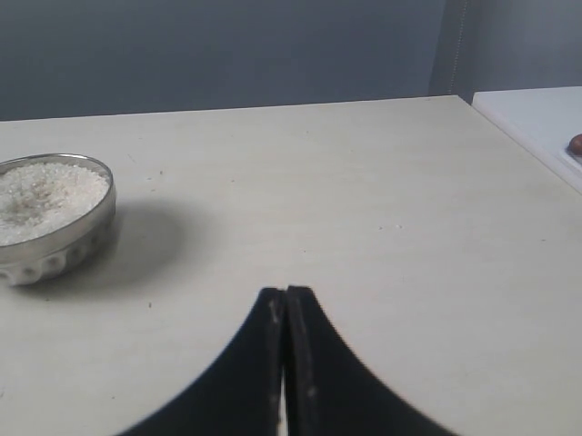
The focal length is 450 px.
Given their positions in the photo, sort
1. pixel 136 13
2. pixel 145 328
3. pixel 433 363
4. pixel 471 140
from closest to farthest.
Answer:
pixel 433 363
pixel 145 328
pixel 471 140
pixel 136 13

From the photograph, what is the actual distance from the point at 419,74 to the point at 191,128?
568mm

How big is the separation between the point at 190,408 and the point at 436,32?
0.981 m

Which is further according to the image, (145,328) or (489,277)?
(489,277)

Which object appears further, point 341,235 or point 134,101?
point 134,101

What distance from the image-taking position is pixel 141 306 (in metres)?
0.351

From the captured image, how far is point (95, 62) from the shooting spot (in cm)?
82.5

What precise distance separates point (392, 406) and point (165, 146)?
54.2cm

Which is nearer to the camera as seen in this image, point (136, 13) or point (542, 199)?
point (542, 199)

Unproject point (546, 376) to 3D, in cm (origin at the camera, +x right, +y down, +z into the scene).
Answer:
(17.0, 11.8, 29.9)

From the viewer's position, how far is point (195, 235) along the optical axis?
1.387 feet

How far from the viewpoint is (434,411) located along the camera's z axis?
0.280 metres

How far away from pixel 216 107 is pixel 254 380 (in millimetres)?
881

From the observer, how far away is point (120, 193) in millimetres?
483

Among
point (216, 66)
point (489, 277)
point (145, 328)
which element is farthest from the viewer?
point (216, 66)

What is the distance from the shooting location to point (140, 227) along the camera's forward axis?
43.4cm

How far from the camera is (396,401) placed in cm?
6.9

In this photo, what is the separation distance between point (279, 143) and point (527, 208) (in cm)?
29.3

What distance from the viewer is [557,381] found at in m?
0.296

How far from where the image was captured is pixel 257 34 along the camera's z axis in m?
0.853

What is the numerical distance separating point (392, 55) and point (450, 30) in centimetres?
12.5

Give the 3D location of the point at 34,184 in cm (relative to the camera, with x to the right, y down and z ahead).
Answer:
(-22.6, -1.3, 40.1)

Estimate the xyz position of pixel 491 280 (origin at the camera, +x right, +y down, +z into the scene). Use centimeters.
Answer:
(16.7, 6.7, 37.3)
